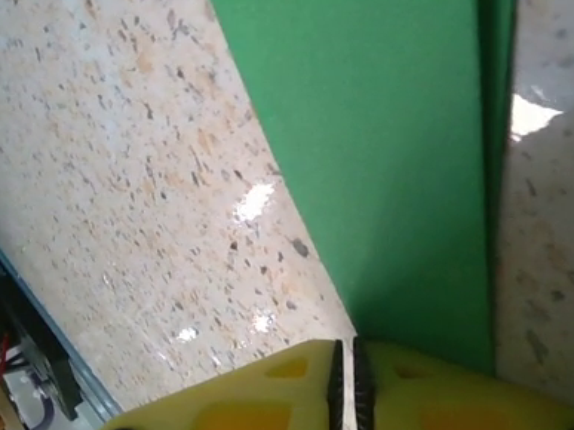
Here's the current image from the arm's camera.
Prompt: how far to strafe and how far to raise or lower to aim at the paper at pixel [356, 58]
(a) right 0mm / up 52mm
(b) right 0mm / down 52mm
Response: a

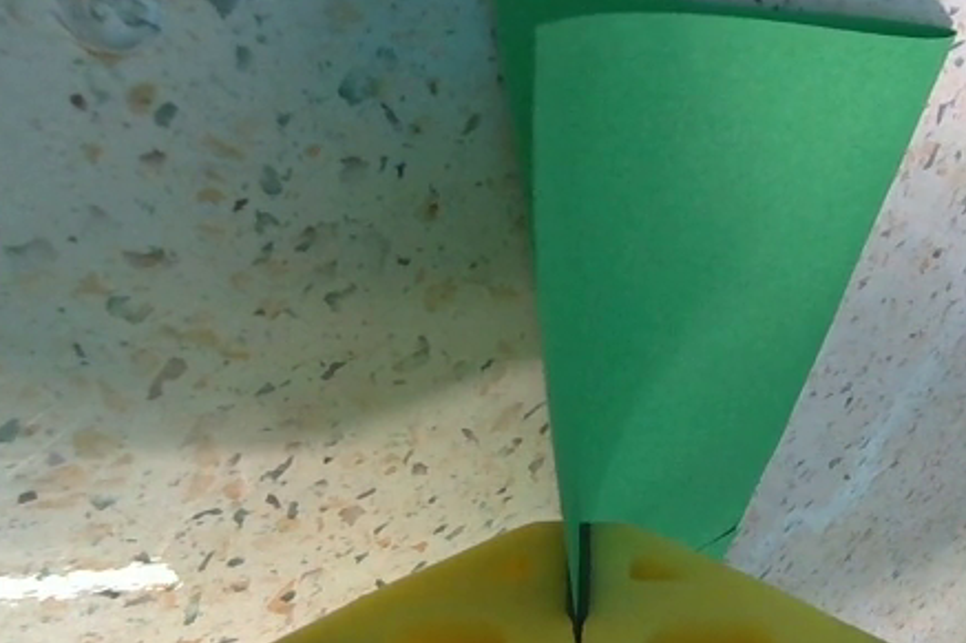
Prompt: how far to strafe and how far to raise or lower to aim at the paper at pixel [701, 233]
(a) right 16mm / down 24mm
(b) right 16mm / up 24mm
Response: b

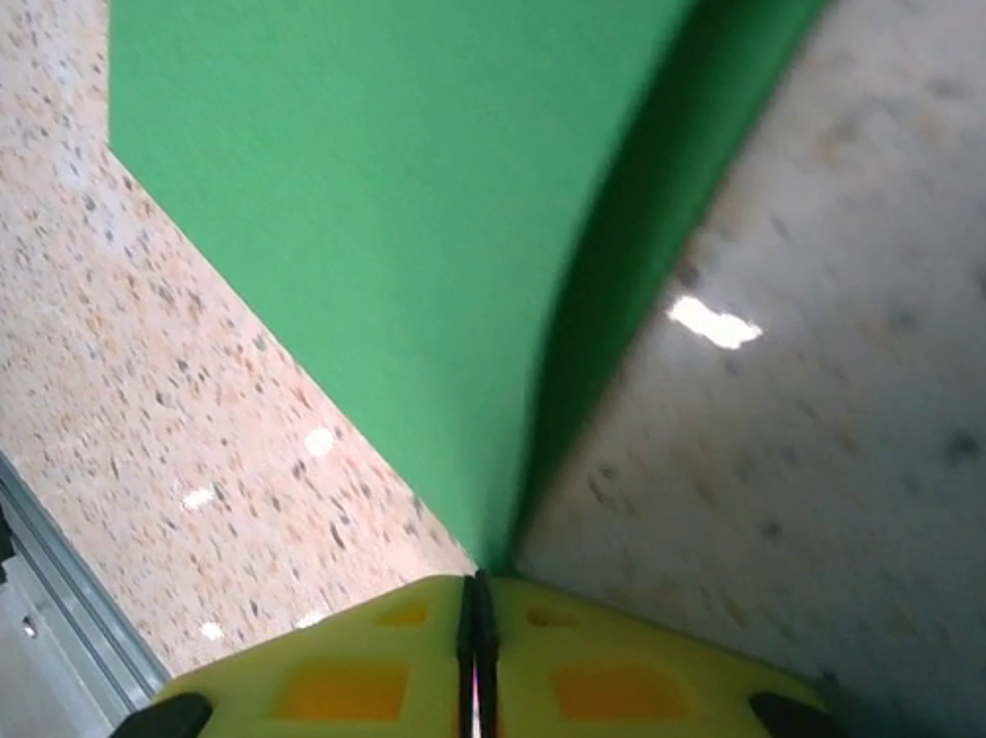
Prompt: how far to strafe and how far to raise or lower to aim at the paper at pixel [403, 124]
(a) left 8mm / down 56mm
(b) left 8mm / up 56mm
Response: b

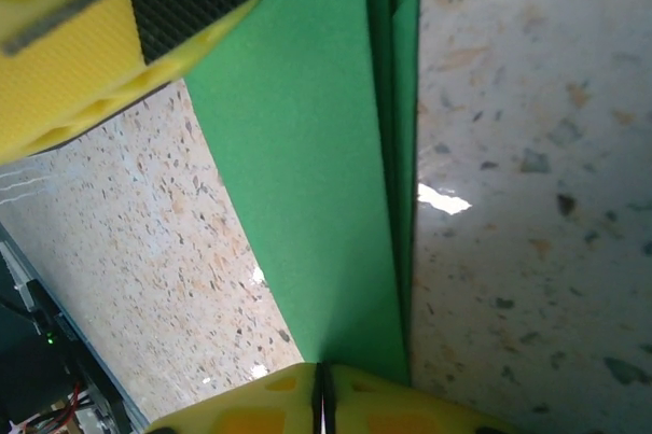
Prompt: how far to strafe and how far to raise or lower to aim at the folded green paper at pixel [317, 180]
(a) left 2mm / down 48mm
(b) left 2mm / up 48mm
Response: b

